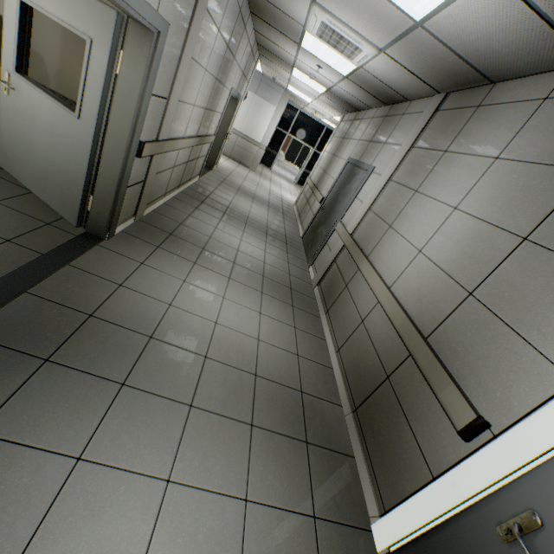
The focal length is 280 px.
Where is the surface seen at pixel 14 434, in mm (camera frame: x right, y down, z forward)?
(-1390, 831, 1466)

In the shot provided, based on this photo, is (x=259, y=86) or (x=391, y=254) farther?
(x=259, y=86)

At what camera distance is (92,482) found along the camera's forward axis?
1.46 metres

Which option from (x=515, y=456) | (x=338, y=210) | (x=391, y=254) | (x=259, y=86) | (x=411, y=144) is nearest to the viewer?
(x=515, y=456)

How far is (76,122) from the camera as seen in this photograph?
2684mm

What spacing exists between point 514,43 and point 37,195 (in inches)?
189

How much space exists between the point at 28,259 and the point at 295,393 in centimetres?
270

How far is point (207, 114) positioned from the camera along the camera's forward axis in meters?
5.11

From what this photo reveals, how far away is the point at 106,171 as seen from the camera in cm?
280

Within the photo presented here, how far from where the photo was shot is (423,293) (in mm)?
2500

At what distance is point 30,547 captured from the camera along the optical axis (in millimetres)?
1196

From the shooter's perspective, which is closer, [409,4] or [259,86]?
[409,4]

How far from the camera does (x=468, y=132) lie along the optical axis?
287 cm

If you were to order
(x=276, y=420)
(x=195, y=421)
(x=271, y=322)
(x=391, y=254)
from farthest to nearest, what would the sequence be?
(x=271, y=322) → (x=391, y=254) → (x=276, y=420) → (x=195, y=421)

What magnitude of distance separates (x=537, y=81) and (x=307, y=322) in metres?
3.27

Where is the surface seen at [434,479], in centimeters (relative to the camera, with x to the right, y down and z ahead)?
(100, 127, 175)

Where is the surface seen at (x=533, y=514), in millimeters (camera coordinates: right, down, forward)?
(1174, 1087, 1268)

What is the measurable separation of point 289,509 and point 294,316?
7.40 ft

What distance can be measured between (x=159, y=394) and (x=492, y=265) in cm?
259

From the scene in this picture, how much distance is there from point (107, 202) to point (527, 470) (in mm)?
3834

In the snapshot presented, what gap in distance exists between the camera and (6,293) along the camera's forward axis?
205 cm

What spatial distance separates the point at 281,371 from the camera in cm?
282

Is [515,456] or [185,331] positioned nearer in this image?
[515,456]
